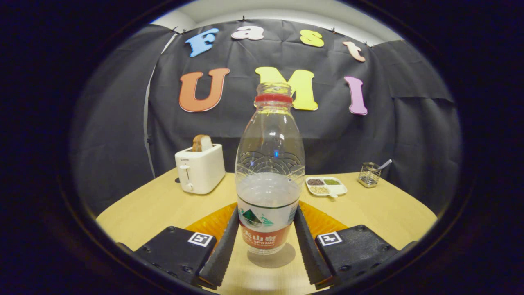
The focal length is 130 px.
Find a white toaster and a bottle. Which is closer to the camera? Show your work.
White toaster: at (199, 164), depth ≈ 38.2 cm
Bottle: at (270, 170), depth ≈ 9.0 cm
Comparison: 9.0 < 38.2
Closer: bottle
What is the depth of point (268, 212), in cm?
9.3
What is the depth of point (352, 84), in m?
0.619
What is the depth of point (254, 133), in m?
0.095
